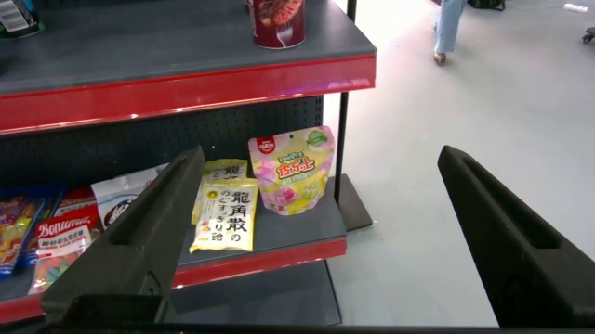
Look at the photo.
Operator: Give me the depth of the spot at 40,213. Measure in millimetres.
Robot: approximately 699 millimetres
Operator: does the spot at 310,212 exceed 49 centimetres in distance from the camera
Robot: yes
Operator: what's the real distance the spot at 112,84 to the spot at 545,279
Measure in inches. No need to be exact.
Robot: approximately 15 inches
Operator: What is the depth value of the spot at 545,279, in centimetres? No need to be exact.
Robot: approximately 7 centimetres
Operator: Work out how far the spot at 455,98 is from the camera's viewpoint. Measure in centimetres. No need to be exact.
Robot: approximately 200 centimetres
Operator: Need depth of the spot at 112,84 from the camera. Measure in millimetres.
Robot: approximately 324 millimetres
